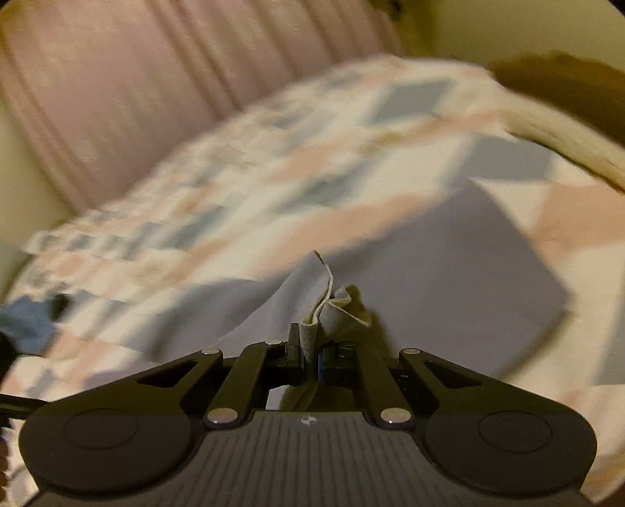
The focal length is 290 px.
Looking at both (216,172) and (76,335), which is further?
(216,172)

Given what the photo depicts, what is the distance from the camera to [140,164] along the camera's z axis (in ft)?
5.689

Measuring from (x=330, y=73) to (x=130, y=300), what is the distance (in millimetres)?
1143

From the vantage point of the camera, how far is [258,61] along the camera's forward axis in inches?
58.74

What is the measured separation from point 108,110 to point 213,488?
2.212 metres

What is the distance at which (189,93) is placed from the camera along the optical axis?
151.9 centimetres

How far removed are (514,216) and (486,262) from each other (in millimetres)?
97

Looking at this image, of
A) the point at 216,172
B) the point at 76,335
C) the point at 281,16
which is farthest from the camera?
the point at 281,16

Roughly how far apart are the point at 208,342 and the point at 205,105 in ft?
5.996

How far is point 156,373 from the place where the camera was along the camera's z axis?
71 millimetres

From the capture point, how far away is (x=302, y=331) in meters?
0.109

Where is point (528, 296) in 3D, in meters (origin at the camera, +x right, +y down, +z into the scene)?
(0.143, 0.022, 0.151)

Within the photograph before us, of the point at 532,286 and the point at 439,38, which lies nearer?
the point at 532,286

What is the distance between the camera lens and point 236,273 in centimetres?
34.9

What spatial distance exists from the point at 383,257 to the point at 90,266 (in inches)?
35.29

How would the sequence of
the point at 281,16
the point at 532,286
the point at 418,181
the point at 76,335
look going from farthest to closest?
the point at 281,16 > the point at 76,335 > the point at 418,181 > the point at 532,286

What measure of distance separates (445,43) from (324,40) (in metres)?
0.872

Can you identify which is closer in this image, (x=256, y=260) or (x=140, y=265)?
(x=256, y=260)

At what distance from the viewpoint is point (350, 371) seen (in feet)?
0.299

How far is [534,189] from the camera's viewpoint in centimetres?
23.5

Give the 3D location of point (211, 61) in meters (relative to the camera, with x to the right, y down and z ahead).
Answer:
(-0.608, -1.255, 1.422)

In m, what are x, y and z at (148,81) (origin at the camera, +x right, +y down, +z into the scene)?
(-1.035, -1.168, 1.394)

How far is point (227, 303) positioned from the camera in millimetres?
267
